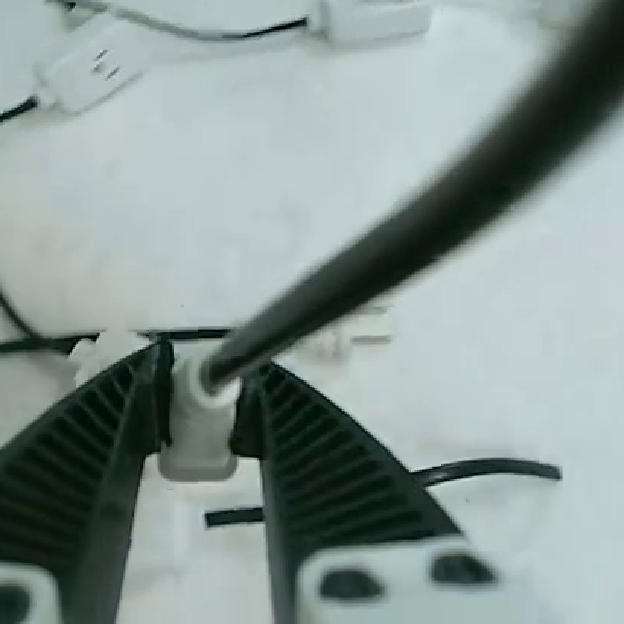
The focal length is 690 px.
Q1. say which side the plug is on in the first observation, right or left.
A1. left

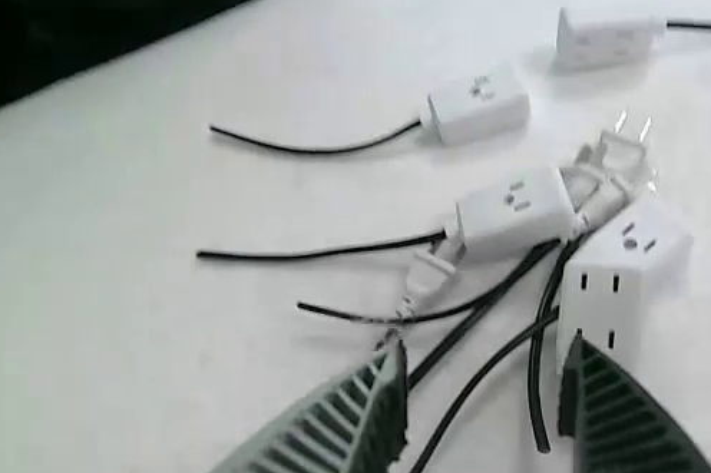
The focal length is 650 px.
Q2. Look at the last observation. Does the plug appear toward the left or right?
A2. right

